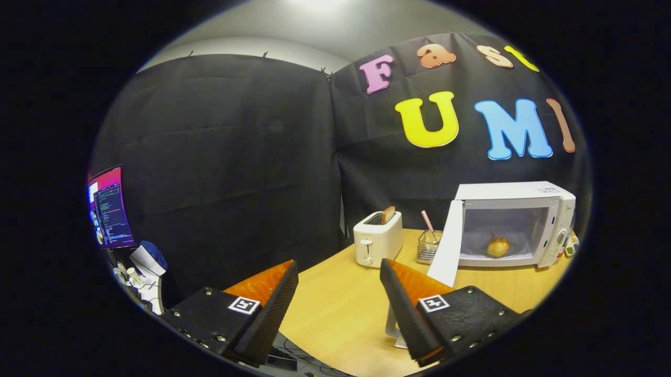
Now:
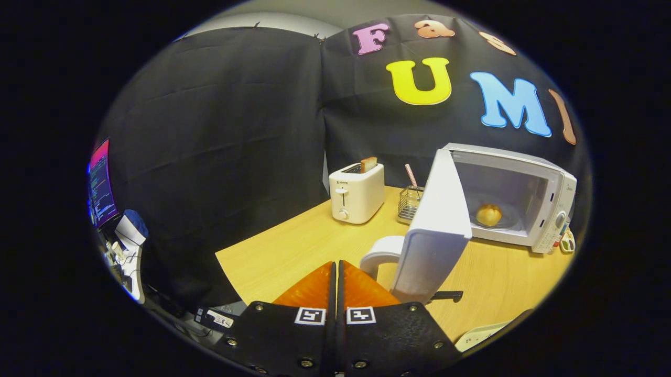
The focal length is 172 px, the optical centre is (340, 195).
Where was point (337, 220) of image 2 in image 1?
[361, 265]
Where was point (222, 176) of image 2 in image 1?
[245, 221]
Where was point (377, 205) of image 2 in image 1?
[397, 249]
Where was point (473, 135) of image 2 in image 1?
[481, 172]
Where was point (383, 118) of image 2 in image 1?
[396, 162]
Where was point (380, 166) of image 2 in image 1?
[398, 214]
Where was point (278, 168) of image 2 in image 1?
[298, 214]
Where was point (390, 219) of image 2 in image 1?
[409, 260]
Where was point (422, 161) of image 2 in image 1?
[435, 203]
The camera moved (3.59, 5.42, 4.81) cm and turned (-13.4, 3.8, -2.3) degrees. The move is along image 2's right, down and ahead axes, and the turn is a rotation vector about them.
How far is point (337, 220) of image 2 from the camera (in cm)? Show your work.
In image 1: (361, 265)
Lens distortion: too large to triangulate
Depth by eye ≈ 53.0 cm
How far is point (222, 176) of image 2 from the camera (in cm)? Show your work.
In image 1: (245, 221)
Lens distortion: too large to triangulate
Depth by eye ≈ 61.4 cm
